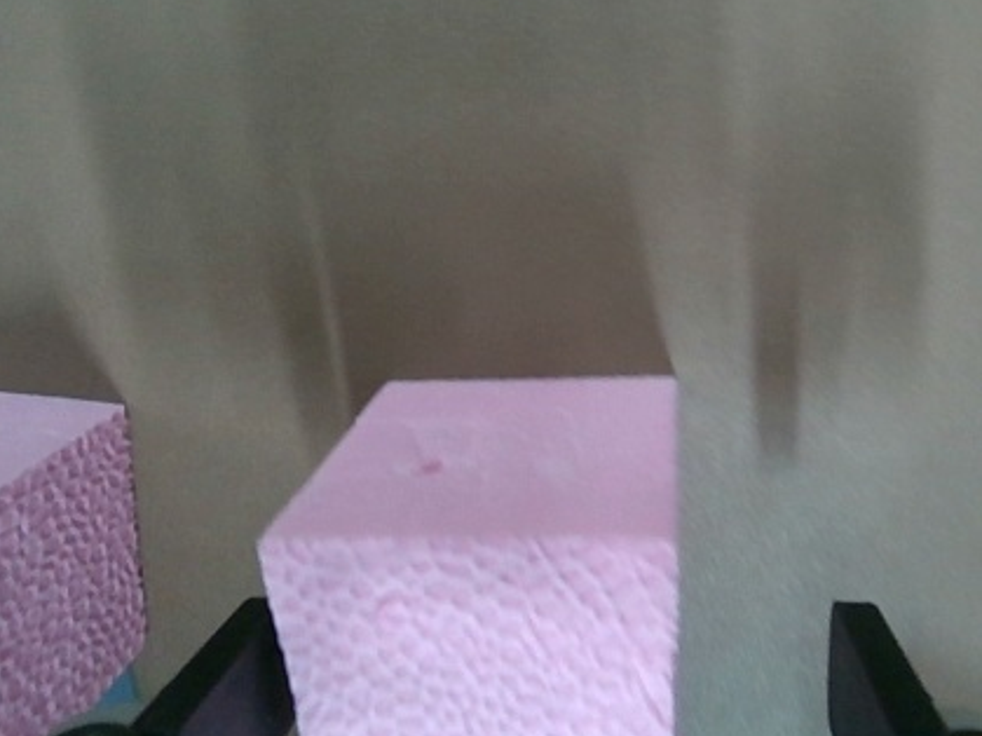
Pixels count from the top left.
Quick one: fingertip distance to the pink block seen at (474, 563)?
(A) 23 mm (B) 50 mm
(B) 50 mm

